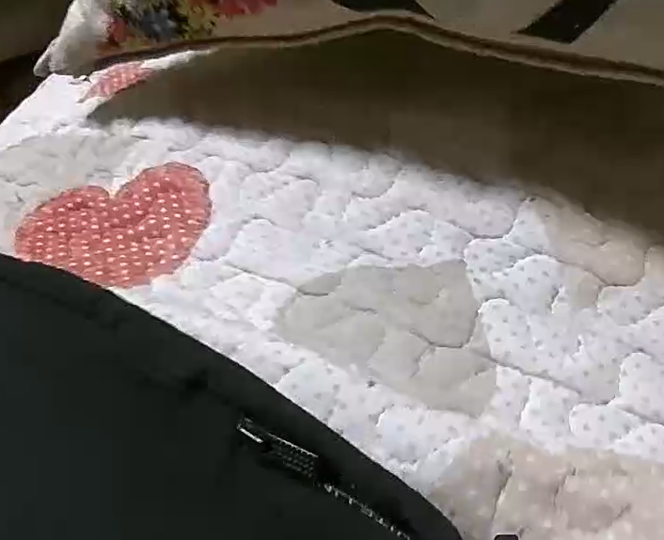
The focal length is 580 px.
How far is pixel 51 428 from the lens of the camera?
16.3 cm

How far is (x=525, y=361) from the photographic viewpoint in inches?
6.37

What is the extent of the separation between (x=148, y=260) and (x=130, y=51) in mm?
110

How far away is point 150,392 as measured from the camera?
159 millimetres

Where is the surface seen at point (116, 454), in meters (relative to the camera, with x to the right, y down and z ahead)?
(-0.064, 0.049, 0.153)

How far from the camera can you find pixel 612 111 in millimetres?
209

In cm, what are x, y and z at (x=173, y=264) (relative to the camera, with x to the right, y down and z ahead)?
(-5.9, -0.4, 21.0)

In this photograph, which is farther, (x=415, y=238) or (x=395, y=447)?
(x=415, y=238)

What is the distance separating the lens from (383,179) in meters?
0.216

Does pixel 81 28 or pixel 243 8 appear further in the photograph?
pixel 81 28

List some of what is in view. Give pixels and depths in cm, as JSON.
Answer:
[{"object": "pants", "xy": [68, 502], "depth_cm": 14.9}]

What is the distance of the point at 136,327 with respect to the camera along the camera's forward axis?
6.60 inches

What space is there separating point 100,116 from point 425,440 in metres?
0.248

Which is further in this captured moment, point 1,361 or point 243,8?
point 243,8

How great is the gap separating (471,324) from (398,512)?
0.240 feet

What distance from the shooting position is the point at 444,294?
7.16 inches

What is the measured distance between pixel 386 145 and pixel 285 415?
0.410ft

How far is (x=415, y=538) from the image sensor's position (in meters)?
0.112
